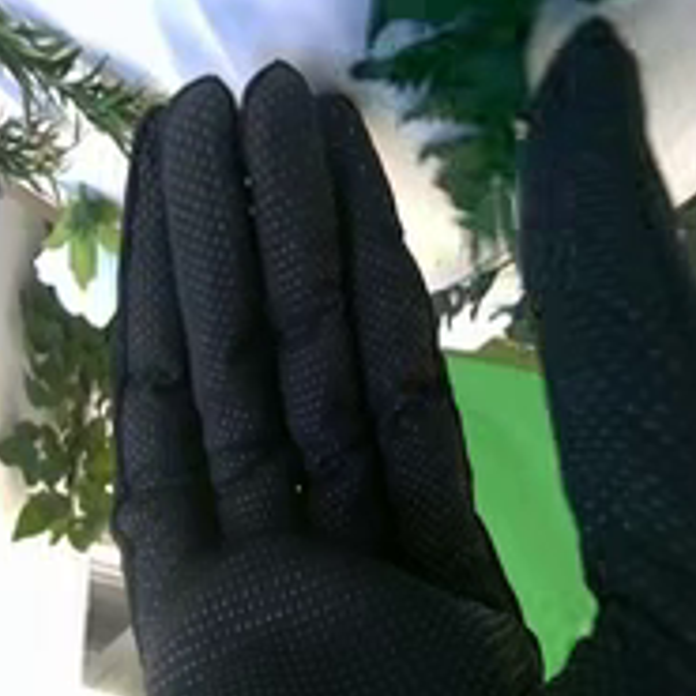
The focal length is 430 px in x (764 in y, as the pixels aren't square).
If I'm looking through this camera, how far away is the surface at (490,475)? The distance between the lens and the surface at (490,475) is 134.2 centimeters.
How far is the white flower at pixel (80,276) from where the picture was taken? The white flower at pixel (80,276) sits 22.0 centimeters from the camera.
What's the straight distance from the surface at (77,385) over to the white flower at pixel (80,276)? As the crow flies, the surface at (77,385) to the white flower at pixel (80,276) is 306.2 centimeters.
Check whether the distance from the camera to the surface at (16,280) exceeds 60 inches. yes
